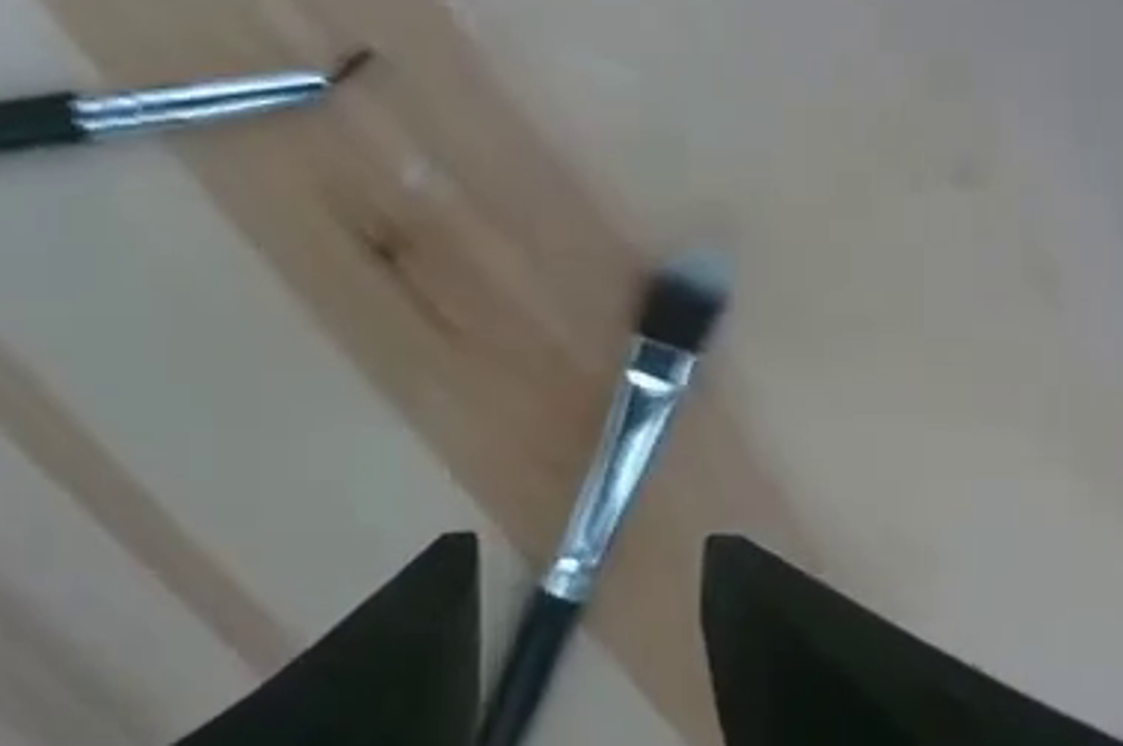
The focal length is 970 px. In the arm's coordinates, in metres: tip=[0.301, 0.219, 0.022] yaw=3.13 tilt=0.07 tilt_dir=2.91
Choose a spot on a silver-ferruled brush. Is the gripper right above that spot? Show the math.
Silver-ferruled brush: pixel (623, 445)
Where the gripper would land: (562, 460)
Gap right in the picture ≈ 0.008 m
Gap up in the picture ≈ 0.002 m
Picture right, in the arm's axes = (cos(yaw), sin(yaw)) = (cos(3.13), sin(3.13)) = (-1.000, 0.012)
Picture up, in the arm's axes = (-sin(yaw), cos(yaw)) = (-0.012, -1.000)
Move = gap right * picture right + gap up * picture up = 0.008 * (-1.000, 0.012) + 0.002 * (-0.012, -1.000) = (-0.008, -0.002) m
Goal = tip + move = (0.301, 0.219) + (-0.008, -0.002) = (0.293, 0.217) m
Length of the move = sqrt((-0.008)^2 + (-0.002)^2) = 0.008 m
Lined up (within 0.02 m)? 0.008 < 0.02, so yes
